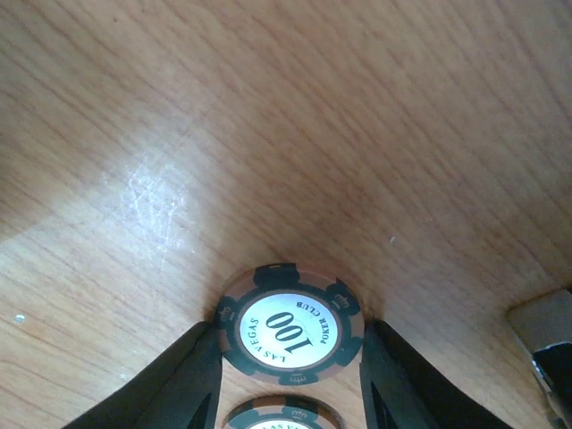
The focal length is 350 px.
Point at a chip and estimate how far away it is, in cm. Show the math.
Pixel: (289, 319)
Endpoints: (218, 306), (360, 344)
Apparent size = sqrt((360 - 218)**2 + (344 - 306)**2) = 147 px
True size ~ 3.8 cm
Distance = focal length * true size / apparent size = 350 * 3.8 / 147 = 9.0 cm
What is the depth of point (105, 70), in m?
0.069
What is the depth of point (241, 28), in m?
0.065
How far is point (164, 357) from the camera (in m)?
0.068
